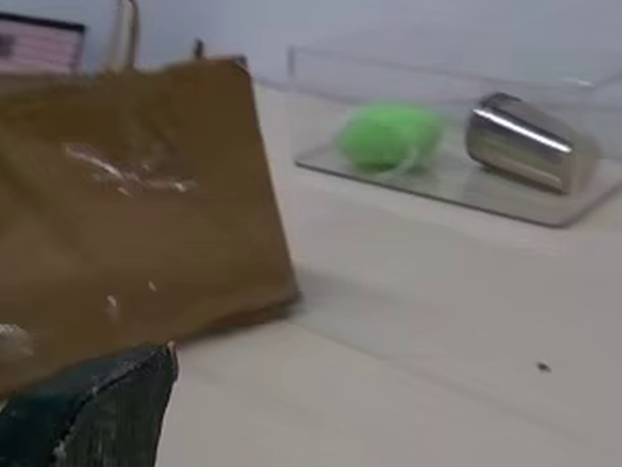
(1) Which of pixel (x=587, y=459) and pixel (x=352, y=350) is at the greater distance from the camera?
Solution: pixel (x=352, y=350)
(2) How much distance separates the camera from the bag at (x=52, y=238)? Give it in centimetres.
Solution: 37.9 cm
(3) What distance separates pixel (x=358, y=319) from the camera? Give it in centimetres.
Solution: 44.3 cm
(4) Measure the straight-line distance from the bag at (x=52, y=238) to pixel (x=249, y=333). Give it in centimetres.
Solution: 11.1 cm
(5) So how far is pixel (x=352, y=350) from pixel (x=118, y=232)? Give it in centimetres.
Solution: 12.8 cm
